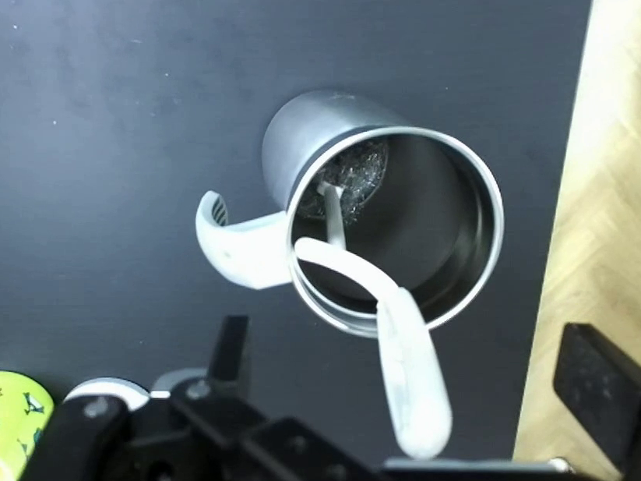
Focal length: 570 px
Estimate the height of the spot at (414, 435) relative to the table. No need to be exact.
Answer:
31 centimetres
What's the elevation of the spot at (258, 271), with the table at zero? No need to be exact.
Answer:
22 centimetres
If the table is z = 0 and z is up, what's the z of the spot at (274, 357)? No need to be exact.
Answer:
0 centimetres
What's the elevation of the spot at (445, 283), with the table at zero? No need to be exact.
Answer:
22 centimetres
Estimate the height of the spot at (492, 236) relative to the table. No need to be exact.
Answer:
23 centimetres
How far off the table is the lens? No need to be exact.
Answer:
44 centimetres
